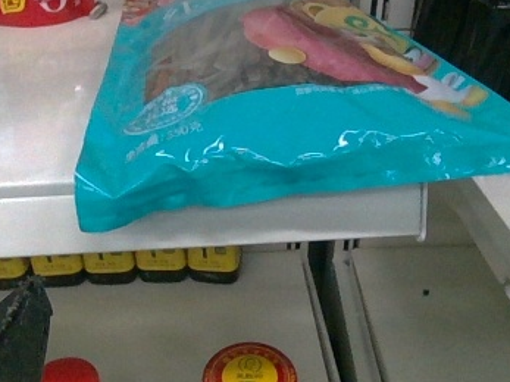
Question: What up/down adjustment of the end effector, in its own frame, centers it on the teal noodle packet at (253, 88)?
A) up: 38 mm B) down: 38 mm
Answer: B)

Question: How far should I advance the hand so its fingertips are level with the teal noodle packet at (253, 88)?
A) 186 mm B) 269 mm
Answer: A)

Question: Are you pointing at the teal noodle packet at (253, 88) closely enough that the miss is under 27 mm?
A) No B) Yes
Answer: A)

